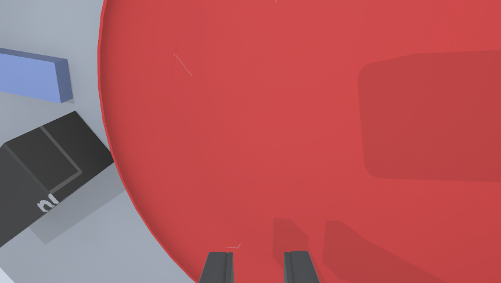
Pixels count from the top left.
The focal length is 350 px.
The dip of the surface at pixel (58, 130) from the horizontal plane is 90 deg.
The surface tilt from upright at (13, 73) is 90 deg.
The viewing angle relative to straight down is 29 deg.
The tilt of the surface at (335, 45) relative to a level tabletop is 0 deg.
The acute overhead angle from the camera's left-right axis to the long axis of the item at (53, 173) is 38 deg.
